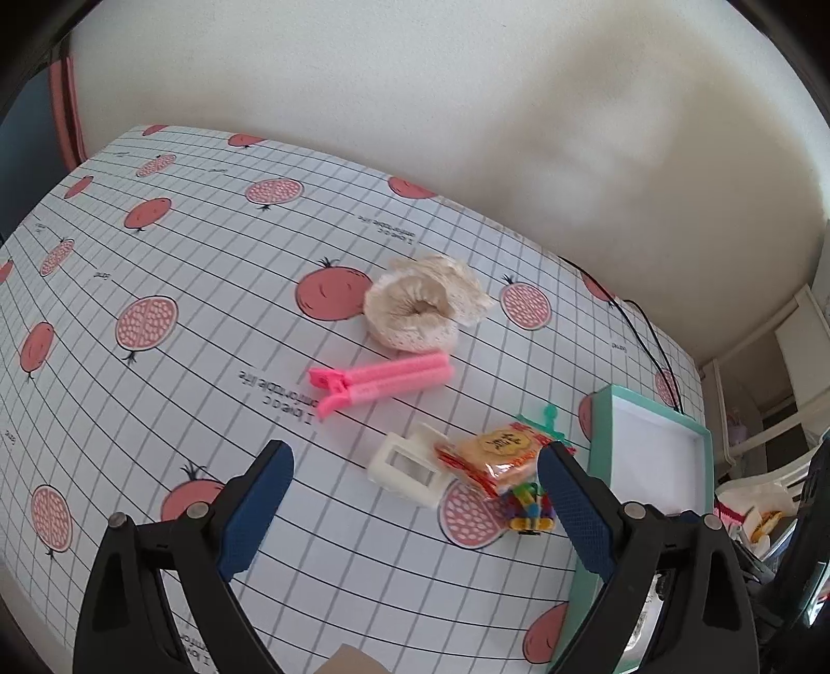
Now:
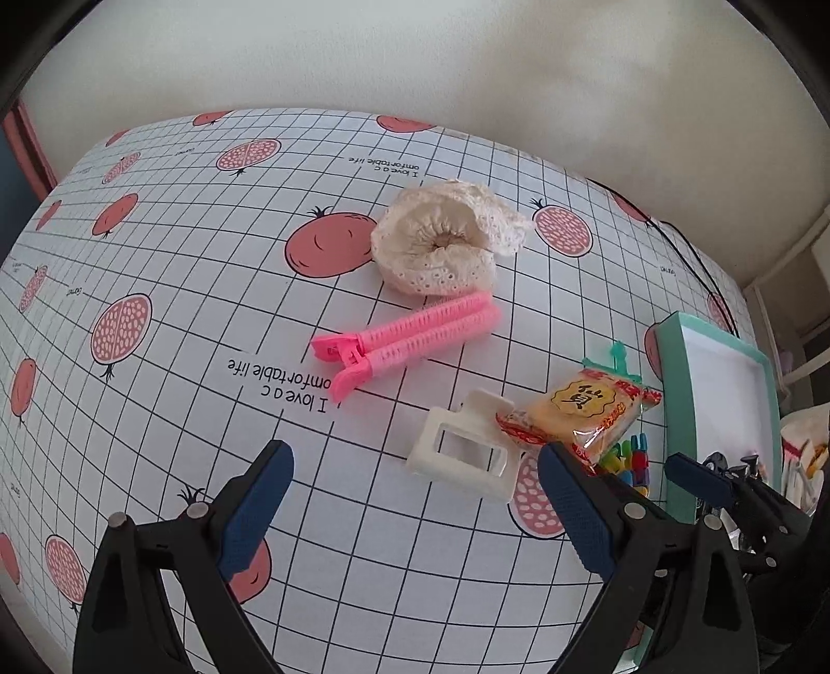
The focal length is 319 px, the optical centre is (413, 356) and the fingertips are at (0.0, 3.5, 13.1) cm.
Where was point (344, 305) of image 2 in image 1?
[336, 346]
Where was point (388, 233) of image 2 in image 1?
[378, 294]
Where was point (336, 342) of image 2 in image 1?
[327, 374]
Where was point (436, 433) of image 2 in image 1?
[389, 452]
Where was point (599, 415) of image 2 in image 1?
[511, 455]
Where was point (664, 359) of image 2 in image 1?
[595, 423]
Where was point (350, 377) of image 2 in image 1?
[334, 402]
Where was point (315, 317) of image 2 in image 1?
[312, 351]
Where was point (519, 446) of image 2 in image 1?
[449, 470]
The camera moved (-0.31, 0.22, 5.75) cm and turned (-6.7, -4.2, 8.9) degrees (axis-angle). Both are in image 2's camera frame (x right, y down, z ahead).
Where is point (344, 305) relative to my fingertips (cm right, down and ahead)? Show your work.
In image 1: (336, 346)
Lens distortion: too large to triangulate
Depth by eye ≈ 18.7 cm
Right of the camera = (x - centre x) × depth / focal length = (344 - 413) × 18.7 / 319 = -4.0 cm
Down from the camera = (y - centre y) × depth / focal length = (305 - 356) × 18.7 / 319 = -3.0 cm
Offset = (right, down, depth) - fingertips = (-4.0, -3.0, 18.7) - (0.0, 3.5, 13.1) = (-4.0, -6.5, 5.6) cm
Would the fingertips close on that exact spot? no
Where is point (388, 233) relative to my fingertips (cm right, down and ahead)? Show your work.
In image 1: (378, 294)
Lens distortion: too large to triangulate
Depth by eye ≈ 18.6 cm
Right of the camera ≈ -1.6 cm
Down from the camera ≈ -7.6 cm
Offset = (right, down, depth) - fingertips = (-1.6, -7.6, 18.6) - (0.0, 3.5, 13.1) = (-1.6, -11.1, 5.5) cm
Would the fingertips close on that exact spot? no
